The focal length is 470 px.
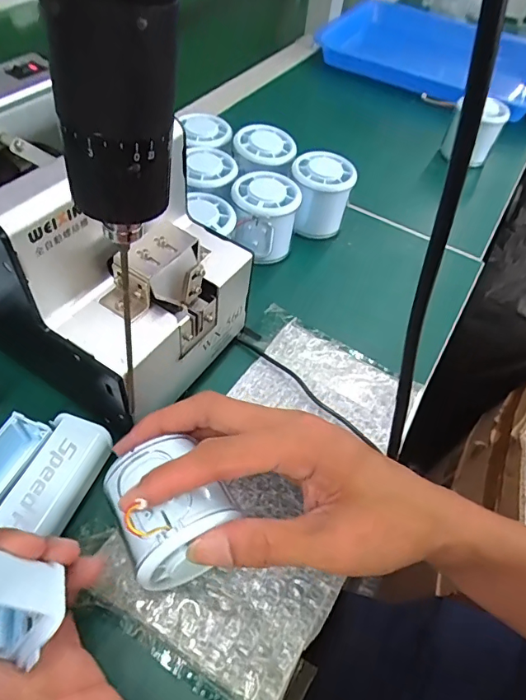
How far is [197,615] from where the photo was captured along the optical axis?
0.241 m

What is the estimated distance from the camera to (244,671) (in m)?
0.229

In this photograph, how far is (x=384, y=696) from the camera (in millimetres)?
374

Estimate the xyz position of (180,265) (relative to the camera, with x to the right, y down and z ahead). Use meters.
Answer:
(-0.047, -0.048, 0.267)

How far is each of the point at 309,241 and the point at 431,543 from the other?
0.298 meters

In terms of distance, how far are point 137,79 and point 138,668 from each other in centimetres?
25.3

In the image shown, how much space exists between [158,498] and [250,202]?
24.8 centimetres

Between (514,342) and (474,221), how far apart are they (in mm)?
238

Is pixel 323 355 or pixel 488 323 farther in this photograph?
pixel 488 323

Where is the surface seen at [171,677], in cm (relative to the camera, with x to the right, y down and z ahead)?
(-4.5, 16.1, 22.8)

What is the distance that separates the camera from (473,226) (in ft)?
1.793

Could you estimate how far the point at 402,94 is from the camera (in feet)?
2.220

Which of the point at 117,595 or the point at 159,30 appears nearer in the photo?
the point at 159,30

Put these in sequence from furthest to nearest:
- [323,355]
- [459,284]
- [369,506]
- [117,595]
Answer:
1. [459,284]
2. [323,355]
3. [117,595]
4. [369,506]

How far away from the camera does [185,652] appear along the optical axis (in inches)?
9.15

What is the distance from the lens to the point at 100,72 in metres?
0.123

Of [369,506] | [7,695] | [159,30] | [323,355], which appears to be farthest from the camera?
[323,355]

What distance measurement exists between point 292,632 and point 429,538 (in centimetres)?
8.8

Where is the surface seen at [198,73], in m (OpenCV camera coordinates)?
(-0.151, -0.646, 1.090)

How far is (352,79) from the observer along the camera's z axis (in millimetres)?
697

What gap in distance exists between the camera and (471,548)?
9.32 inches

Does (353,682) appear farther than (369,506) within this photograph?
Yes

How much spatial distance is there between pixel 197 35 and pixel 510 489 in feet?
3.540
